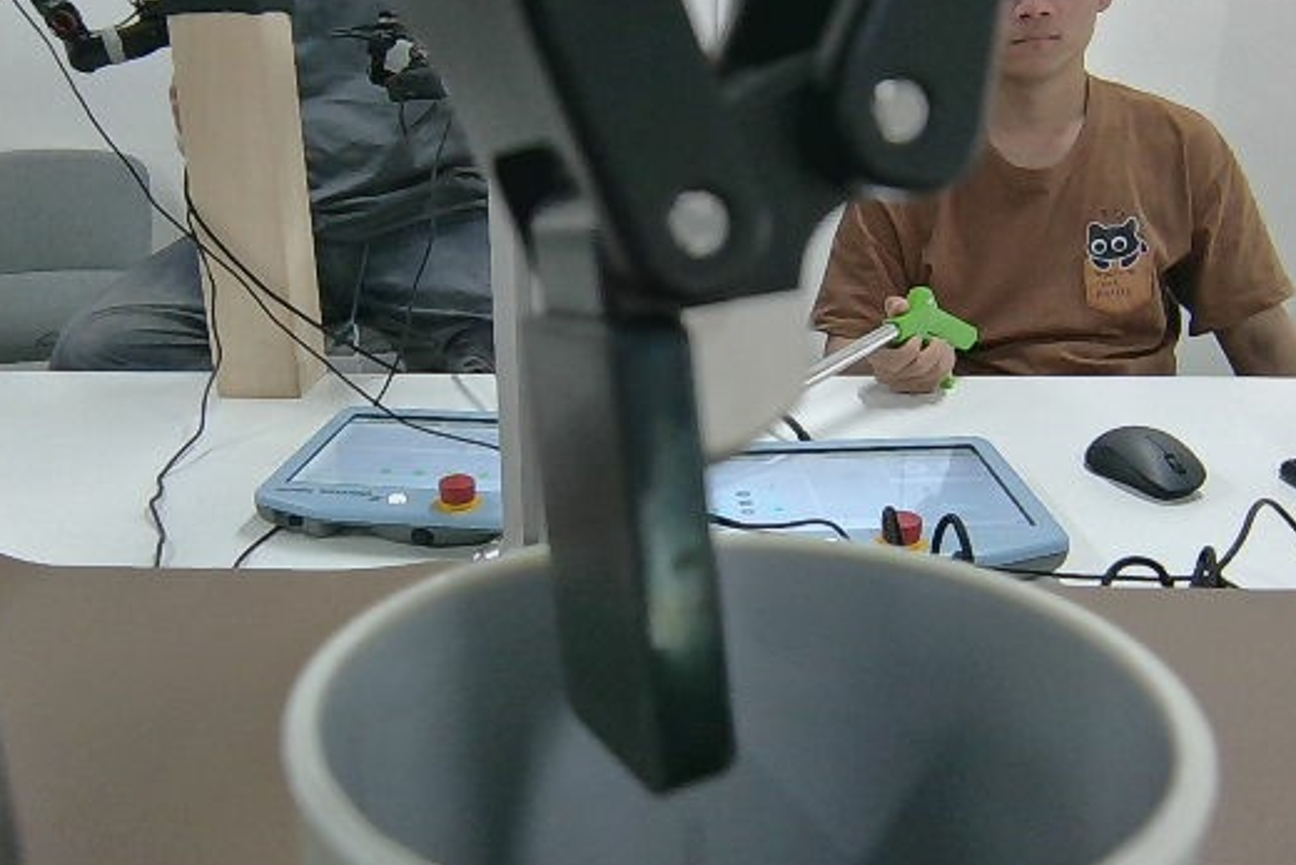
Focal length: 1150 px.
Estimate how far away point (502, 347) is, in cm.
55.9
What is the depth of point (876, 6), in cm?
11.0
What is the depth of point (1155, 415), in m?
1.158
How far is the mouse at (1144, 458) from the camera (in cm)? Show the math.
Real size ≈ 9.3 cm
Opposite edges: (1098, 437), (1200, 485)
Size in pixels = √((1200 - 1098)² + (485 - 437)²) = 113 px
Depth = focal length · real size / size in pixels = 1150 · 9.3 / 113 = 94.6 cm
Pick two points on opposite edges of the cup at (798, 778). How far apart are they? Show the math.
Real size ≈ 8.0 cm
Opposite edges: (290, 778), (1215, 778)
Size in pixels = 1215 - 290 = 925 px
